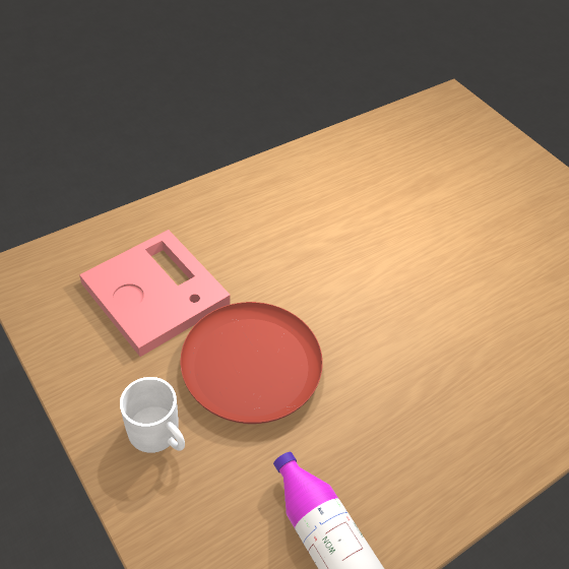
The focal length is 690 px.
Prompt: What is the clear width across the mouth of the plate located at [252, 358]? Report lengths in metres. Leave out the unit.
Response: 0.217

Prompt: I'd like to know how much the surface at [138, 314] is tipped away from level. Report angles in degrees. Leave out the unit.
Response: 0

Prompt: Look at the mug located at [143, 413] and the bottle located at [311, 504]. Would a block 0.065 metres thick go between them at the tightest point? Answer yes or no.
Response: yes

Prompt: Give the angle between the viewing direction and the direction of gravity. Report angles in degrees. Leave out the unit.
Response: 39

